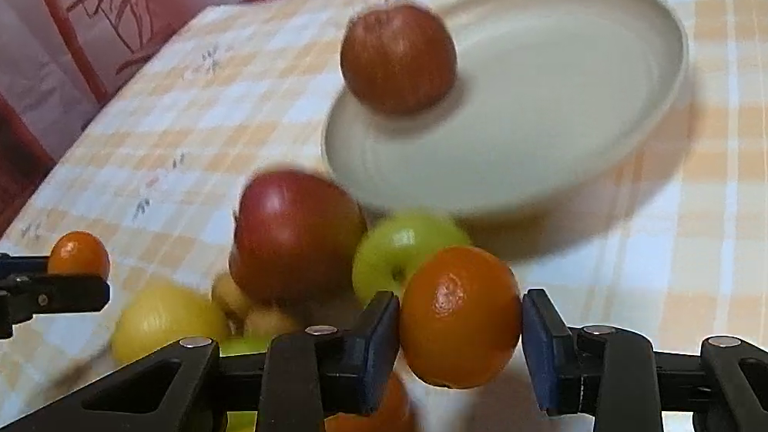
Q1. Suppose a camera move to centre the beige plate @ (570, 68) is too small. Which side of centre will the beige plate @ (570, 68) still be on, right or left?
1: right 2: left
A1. 1

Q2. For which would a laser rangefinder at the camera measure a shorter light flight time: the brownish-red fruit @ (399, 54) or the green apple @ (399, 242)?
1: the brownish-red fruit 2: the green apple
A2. 2

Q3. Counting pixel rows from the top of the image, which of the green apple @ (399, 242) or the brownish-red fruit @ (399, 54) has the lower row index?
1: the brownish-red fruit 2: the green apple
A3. 1

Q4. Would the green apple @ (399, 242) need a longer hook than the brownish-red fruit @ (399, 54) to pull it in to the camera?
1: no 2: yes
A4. 1

